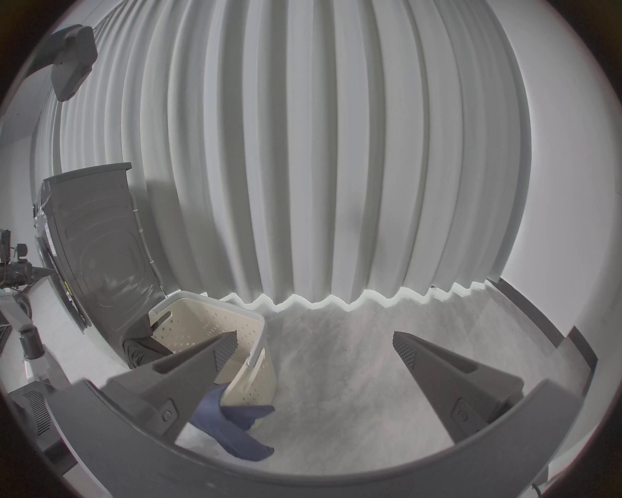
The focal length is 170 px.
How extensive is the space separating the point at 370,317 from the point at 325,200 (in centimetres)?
62.6

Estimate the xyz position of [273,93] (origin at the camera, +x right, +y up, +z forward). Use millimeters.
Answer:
(-147, 598, 502)

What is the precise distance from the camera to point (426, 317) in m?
0.761

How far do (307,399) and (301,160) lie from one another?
0.889m

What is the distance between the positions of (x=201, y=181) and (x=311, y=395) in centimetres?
99.9

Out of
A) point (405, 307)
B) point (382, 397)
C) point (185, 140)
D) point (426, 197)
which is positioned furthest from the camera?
point (405, 307)

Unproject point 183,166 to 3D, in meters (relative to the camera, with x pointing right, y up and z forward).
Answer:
(-0.570, 0.364, 0.596)

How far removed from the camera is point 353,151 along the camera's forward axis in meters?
0.600

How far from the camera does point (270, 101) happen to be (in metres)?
0.510

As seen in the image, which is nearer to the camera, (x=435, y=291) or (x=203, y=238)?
(x=203, y=238)

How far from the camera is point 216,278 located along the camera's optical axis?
86.9 cm

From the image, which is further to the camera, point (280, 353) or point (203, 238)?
point (203, 238)

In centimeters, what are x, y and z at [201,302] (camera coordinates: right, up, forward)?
(-35.1, -17.4, 46.7)

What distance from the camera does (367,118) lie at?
0.517m

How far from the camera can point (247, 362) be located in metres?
0.282

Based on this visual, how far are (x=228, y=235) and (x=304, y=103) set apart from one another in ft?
2.069

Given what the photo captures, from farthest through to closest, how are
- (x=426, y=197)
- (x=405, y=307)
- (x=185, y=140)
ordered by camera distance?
(x=405, y=307), (x=426, y=197), (x=185, y=140)

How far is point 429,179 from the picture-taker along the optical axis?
0.671m

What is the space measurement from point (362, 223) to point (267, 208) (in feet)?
1.325

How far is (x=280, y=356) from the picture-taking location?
0.627 metres

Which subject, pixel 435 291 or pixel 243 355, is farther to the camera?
pixel 435 291

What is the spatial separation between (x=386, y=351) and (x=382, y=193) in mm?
699

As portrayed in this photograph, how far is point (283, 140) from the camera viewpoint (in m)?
0.610
